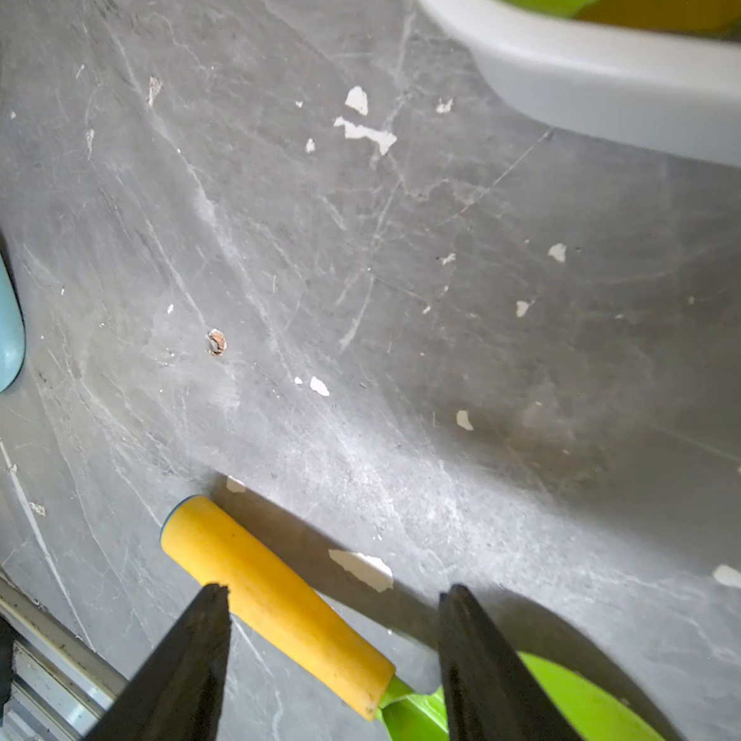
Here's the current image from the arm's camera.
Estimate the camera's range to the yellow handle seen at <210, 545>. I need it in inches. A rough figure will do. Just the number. 6
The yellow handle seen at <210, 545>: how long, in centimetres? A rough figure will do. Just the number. 10
